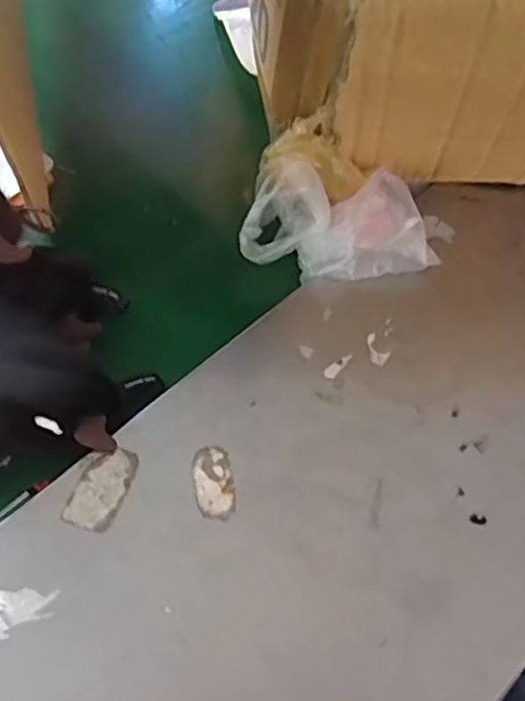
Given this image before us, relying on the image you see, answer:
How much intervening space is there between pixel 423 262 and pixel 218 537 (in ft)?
0.756

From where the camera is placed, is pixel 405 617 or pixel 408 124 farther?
pixel 408 124

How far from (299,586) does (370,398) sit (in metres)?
0.123

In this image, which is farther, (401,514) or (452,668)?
(401,514)

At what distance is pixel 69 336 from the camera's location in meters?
0.421

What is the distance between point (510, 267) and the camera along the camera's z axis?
1.551 ft

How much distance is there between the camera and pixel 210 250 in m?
0.514

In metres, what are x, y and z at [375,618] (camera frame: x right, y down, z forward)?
(0.058, 0.137, 0.342)

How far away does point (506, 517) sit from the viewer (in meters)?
0.376

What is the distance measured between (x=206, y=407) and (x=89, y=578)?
11.6 cm

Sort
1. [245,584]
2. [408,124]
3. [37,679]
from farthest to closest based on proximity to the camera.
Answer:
[408,124]
[245,584]
[37,679]

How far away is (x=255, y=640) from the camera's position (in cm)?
33.4

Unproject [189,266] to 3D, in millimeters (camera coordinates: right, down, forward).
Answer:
(-55, -64, 506)

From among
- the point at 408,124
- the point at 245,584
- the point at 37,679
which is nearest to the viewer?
the point at 37,679

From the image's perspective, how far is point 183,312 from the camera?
0.493m

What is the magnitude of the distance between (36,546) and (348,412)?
7.61 inches

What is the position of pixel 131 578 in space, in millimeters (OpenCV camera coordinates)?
(-68, 118, 343)

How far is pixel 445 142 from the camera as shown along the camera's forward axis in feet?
1.486

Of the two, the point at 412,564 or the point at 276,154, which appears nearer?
the point at 412,564

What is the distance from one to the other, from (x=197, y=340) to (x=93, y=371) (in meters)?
0.098

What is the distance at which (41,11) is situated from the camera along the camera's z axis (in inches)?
24.28

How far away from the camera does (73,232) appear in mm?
495

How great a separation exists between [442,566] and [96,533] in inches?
7.32
